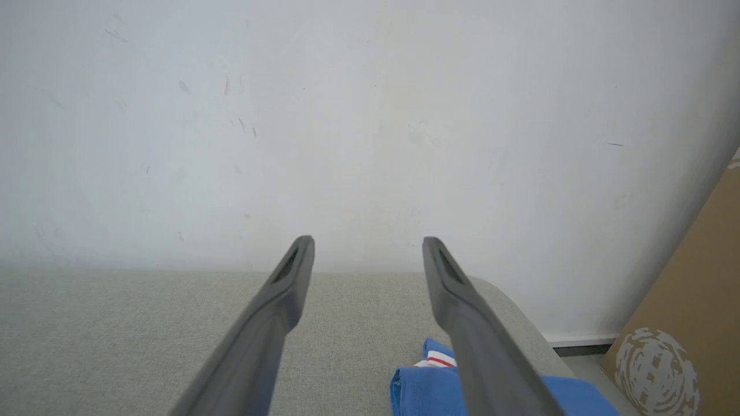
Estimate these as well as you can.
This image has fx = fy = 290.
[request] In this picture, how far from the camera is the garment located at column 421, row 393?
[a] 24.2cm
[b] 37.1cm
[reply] [a]
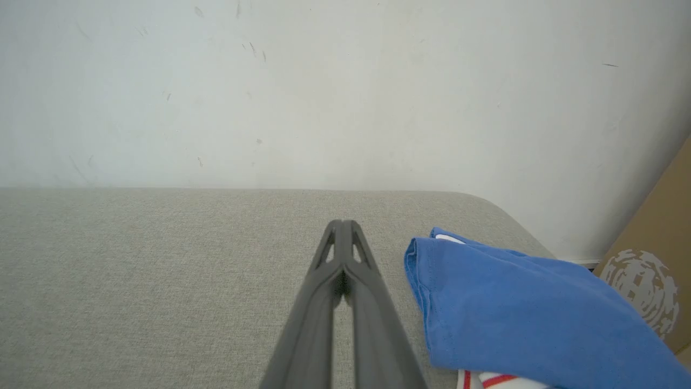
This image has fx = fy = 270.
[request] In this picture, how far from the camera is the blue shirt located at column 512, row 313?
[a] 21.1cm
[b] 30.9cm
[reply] [a]
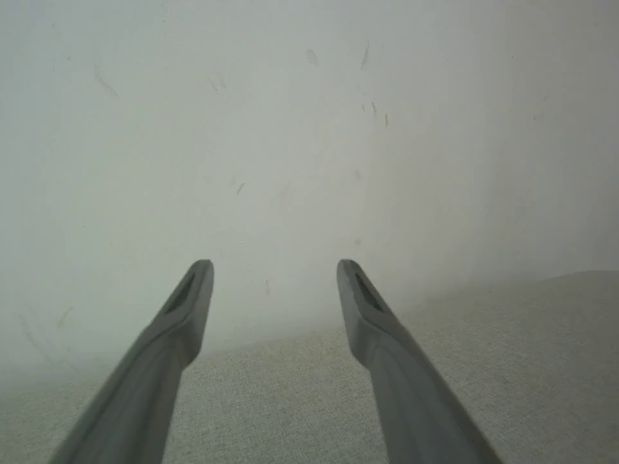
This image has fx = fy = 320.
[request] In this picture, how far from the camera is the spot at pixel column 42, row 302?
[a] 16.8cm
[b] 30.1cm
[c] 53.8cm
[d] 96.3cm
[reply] [b]
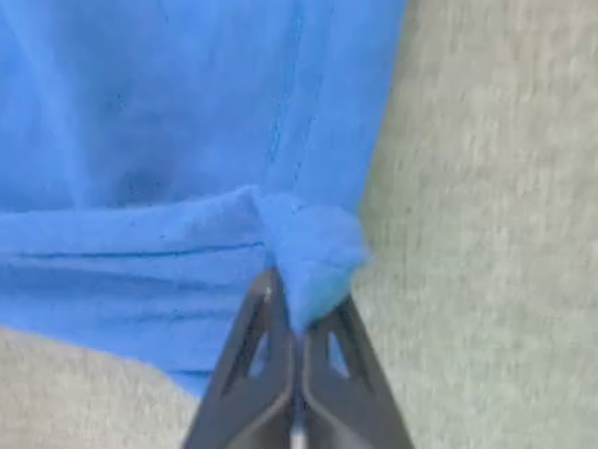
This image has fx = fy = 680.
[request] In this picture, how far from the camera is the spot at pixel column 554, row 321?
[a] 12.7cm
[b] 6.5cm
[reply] [a]
